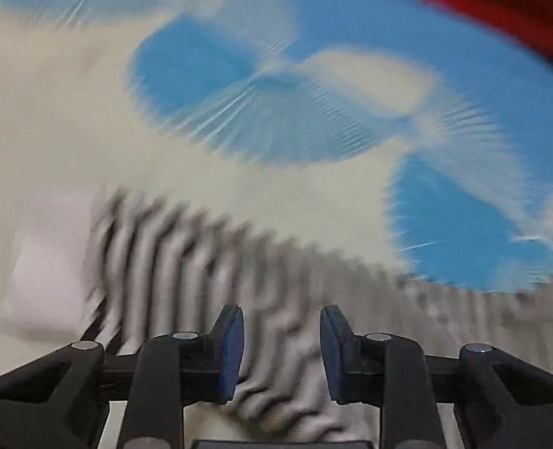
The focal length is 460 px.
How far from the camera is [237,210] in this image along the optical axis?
33.3 centimetres

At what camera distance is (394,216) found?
36.1cm

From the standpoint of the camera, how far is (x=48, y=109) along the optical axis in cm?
35.4

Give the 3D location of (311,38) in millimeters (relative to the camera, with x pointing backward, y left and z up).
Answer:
(-503, -40, 216)

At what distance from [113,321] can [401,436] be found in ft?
0.69

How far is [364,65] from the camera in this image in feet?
1.61

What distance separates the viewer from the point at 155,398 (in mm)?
76

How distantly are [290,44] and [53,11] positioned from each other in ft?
0.92

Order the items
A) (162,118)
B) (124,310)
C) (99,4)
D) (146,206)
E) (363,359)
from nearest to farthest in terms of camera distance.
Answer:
(363,359), (124,310), (146,206), (162,118), (99,4)

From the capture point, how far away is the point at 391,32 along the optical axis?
0.56 m

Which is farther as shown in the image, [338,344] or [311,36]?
[311,36]

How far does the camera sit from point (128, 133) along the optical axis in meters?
0.36

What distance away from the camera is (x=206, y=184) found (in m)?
0.34

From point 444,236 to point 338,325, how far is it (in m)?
0.27

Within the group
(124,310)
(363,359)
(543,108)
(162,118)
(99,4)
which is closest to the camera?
(363,359)

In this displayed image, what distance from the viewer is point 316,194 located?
0.36 metres

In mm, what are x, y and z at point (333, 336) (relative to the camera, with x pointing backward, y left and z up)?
(-119, -15, -30)

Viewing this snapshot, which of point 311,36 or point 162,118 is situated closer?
point 162,118

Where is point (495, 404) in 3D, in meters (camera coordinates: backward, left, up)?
(-0.070, -0.038, -0.032)

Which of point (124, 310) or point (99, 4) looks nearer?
point (124, 310)

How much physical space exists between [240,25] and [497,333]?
0.41m

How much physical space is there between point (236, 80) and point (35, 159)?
20.2cm

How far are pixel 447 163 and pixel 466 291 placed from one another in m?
0.14
